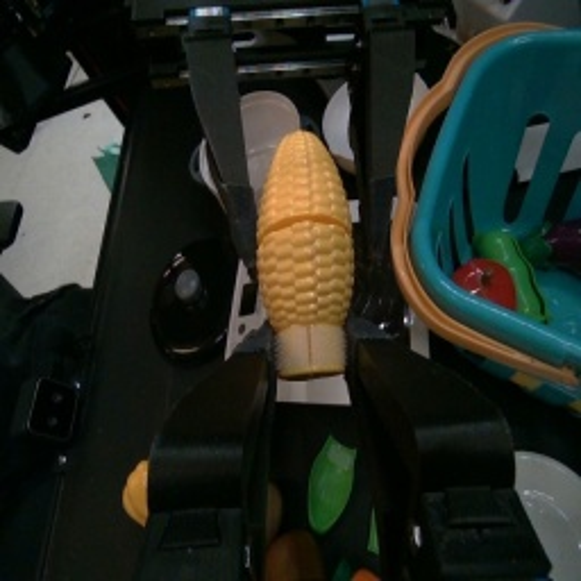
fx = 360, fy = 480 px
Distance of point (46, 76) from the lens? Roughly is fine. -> around 58 cm
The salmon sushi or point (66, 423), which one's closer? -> not found
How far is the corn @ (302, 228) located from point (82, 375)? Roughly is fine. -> around 36 cm
